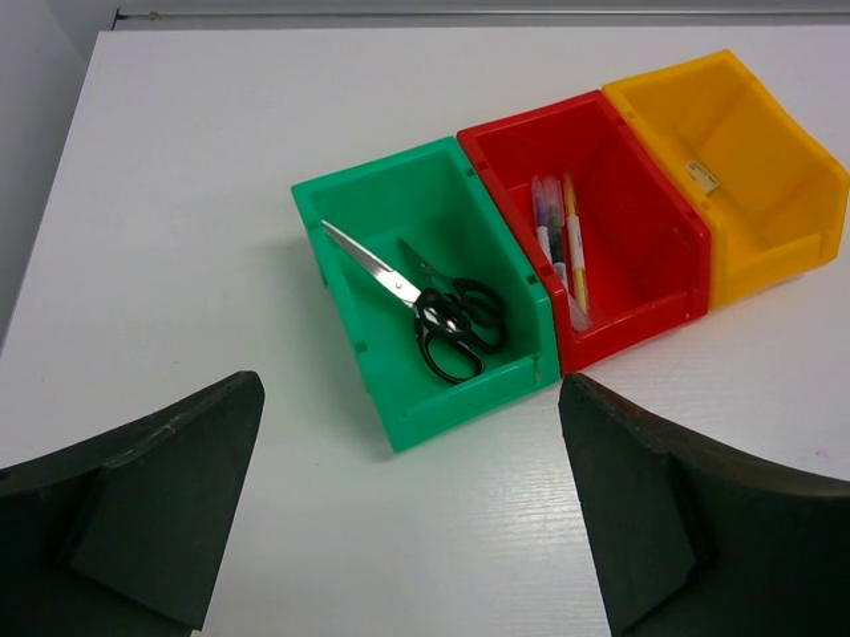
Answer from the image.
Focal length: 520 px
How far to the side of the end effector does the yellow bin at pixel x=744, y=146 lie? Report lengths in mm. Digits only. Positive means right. 250
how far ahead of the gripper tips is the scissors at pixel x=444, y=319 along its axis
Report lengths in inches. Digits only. 5.6
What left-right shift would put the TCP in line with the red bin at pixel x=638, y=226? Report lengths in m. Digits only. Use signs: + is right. 0.156
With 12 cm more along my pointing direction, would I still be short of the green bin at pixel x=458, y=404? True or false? false
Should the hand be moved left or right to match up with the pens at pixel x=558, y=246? right
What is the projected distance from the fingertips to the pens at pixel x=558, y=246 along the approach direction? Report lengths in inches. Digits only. 8.3
